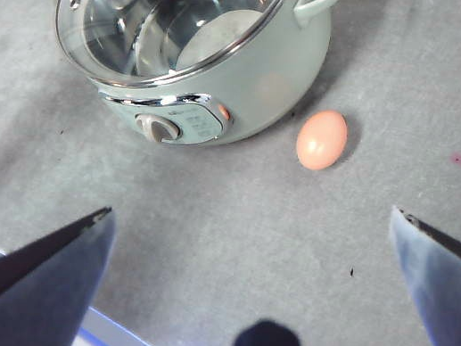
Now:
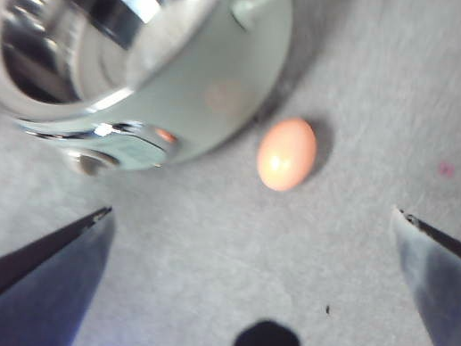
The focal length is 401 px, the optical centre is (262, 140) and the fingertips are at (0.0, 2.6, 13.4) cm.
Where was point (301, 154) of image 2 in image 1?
[334, 140]
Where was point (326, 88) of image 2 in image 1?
[356, 90]
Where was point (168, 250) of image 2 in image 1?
[209, 220]
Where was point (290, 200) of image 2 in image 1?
[321, 180]
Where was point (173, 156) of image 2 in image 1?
[225, 133]
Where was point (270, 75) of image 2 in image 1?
[311, 73]
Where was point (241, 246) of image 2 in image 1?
[275, 218]
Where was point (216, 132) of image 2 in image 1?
[263, 116]
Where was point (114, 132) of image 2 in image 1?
[184, 102]
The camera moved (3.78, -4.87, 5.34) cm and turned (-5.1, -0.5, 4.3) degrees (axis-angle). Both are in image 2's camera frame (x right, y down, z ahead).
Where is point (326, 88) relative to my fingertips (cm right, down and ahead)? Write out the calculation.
Same point in image 1: (356, 90)
Lens distortion: small
With the camera's turn undone = (356, 90) rotated by (5.1, 0.5, -4.3) degrees = (356, 46)
Parallax in y = 46 - 88 = -42 px
Pixels from centre = 46 - 140 = -94 px
Depth = (focal length * move down - pixels from centre * move ahead) / parallax = (401 * (-4.87) - (-94) * 5.34) / (-42) = (-1952.87 - (-501.96)) / (-42) = -1450.91 / (-42) = 34.5 cm
Right of the camera = (x - centre x) * depth / focal length = (326 - 262) * 34.5 / 401 = 5.5 cm
Down from the camera = (y - centre y) * depth / focal length = (88 - 140) * 34.5 / 401 = -4.5 cm
From the fingertips = (right, down, depth) - fingertips = (5.5, -4.5, 34.5) - (0.0, 2.6, 13.4) = (5.5, -7.1, 21.1) cm
Between the fingers? no
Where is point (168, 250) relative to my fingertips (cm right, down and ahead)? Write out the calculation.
Same point in image 1: (209, 220)
Lens distortion: small
With the camera's turn undone = (209, 220) rotated by (5.1, 0.5, -4.3) degrees = (218, 187)
Parallax in y = 187 - 250 = -63 px
Pixels from centre = 187 - 140 = 47 px
Depth = (focal length * move down - pixels from centre * move ahead) / parallax = (401 * (-4.87) - 47 * 5.34) / (-63) = (-1952.87 - 250.98) / (-63) = -2203.85 / (-63) = 35.0 cm
Right of the camera = (x - centre x) * depth / focal length = (168 - 262) * 35.0 / 401 = -8.2 cm
Down from the camera = (y - centre y) * depth / focal length = (250 - 140) * 35.0 / 401 = 9.6 cm
From the fingertips = (right, down, depth) - fingertips = (-8.2, 9.6, 35.0) - (0.0, 2.6, 13.4) = (-8.2, 7.0, 21.6) cm
Between the fingers? no
